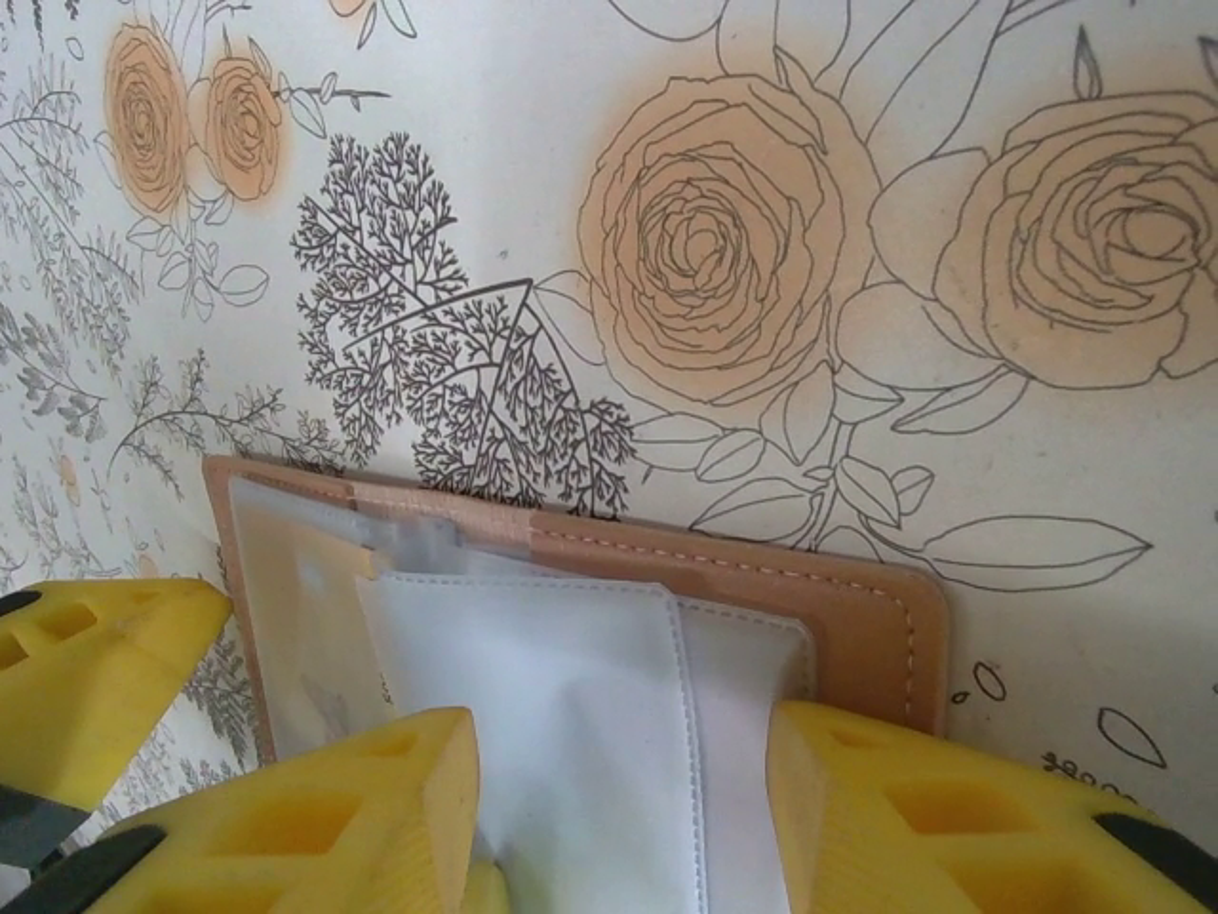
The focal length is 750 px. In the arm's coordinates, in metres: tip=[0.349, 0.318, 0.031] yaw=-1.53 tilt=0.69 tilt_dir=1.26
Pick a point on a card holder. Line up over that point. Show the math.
Card holder: pixel (857, 612)
Where the gripper would land: (679, 696)
Gap right in the picture ≈ 0.023 m
Gap up in the picture ≈ 0.018 m
Picture right, in the arm's axes = (cos(yaw), sin(yaw)) = (cos(-1.53), sin(-1.53)) = (0.041, -0.999)
Picture up, in the arm's axes = (-sin(yaw), cos(yaw)) = (0.999, 0.041)
Move = gap right · picture right + gap up · picture up = 0.023 · (0.041, -0.999) + 0.018 · (0.999, 0.041) = (0.019, -0.022) m
New position = tip + move = (0.349, 0.318) + (0.019, -0.022) = (0.368, 0.296) m
Length of the move = √(0.019² + (-0.022)²) = 0.029 m
Lined up already (within 0.02 m)? 0.029 ≥ 0.02, so no
